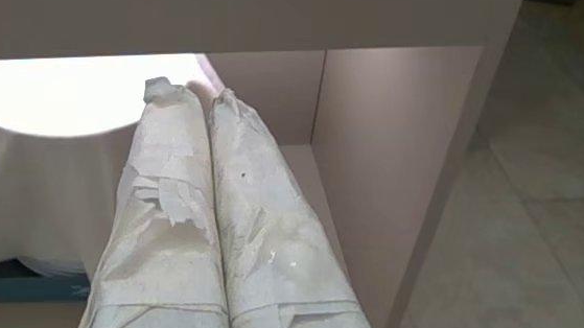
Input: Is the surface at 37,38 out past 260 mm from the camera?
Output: Yep
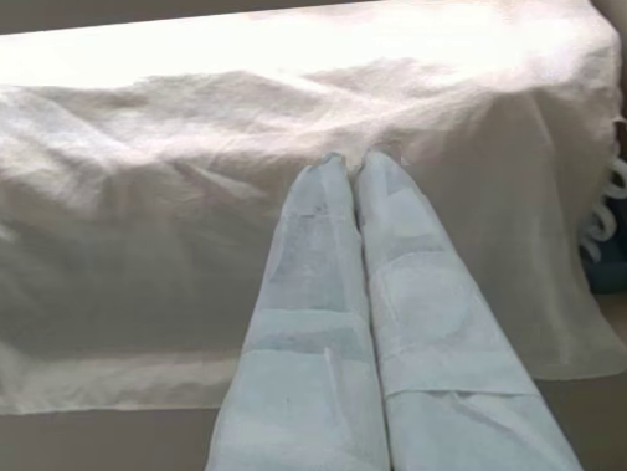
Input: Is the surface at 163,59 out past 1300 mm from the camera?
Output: Nope
